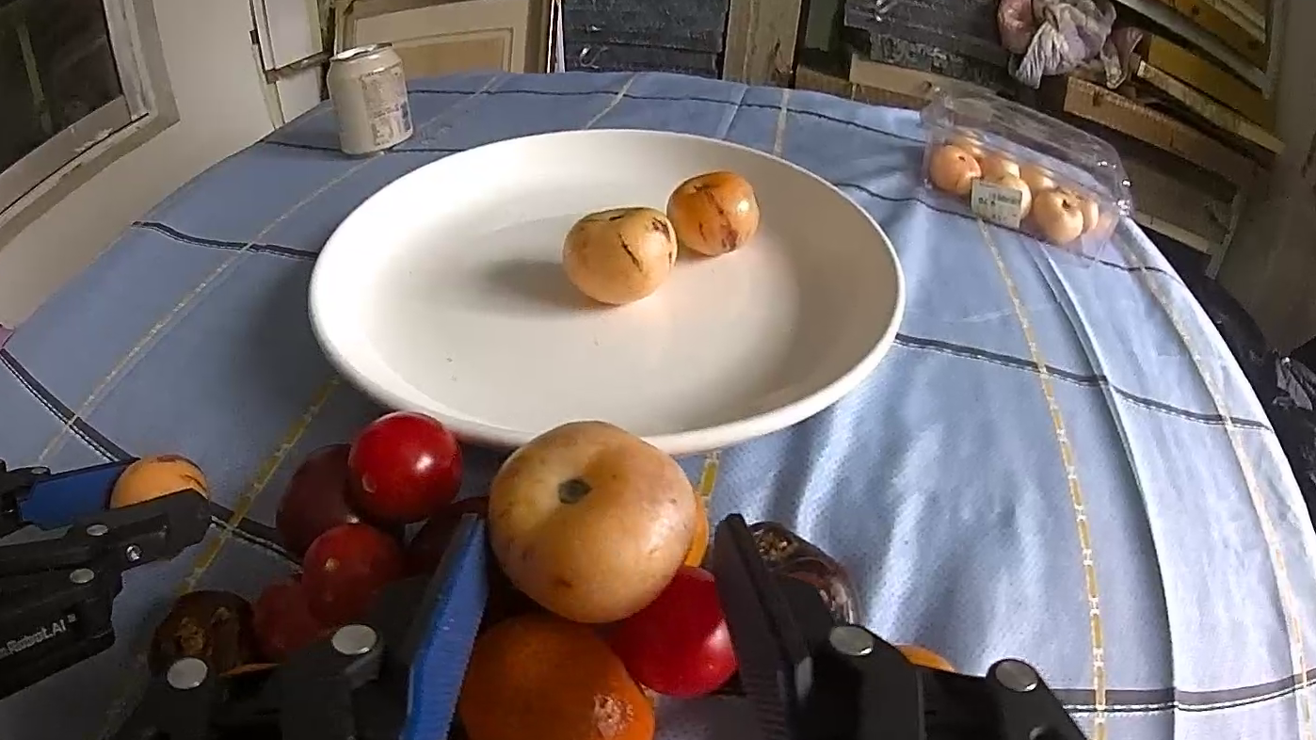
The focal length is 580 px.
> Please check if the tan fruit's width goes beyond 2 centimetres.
yes
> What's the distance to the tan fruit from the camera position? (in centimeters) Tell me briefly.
Depth: 10.6 centimetres.
